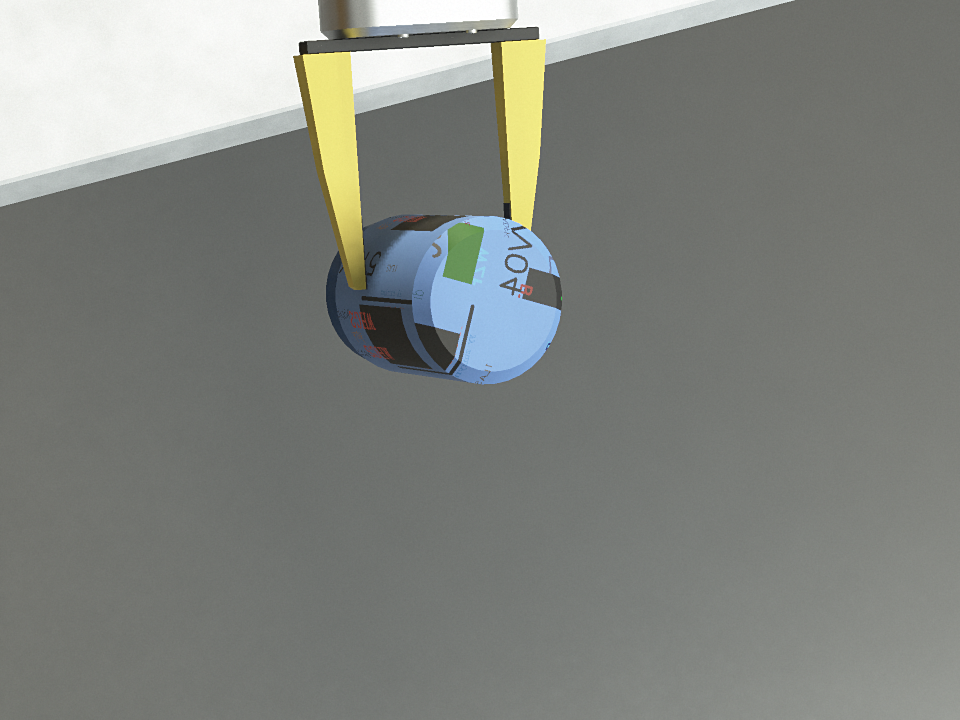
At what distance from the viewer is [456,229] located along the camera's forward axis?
1.174 m

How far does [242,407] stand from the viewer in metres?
2.551

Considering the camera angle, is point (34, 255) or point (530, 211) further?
point (34, 255)

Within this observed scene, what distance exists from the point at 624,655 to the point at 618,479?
172mm

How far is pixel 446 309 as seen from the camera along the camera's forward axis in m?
1.169

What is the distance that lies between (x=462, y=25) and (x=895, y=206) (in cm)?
150.5

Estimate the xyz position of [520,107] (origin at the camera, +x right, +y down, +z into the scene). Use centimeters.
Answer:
(1.9, -11.6, 123.5)

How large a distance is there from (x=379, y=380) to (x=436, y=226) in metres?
1.381

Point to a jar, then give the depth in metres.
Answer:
(449, 298), 1.169 metres

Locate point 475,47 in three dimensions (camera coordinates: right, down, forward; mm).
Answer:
(-3, -195, 1680)

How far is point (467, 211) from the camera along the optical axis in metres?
2.639

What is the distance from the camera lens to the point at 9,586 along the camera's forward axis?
2475 mm

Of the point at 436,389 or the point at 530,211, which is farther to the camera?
the point at 436,389

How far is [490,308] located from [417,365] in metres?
0.046

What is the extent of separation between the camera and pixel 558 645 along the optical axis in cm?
245.9

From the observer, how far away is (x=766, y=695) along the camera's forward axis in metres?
2.443

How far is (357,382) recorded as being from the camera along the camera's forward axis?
8.409 ft
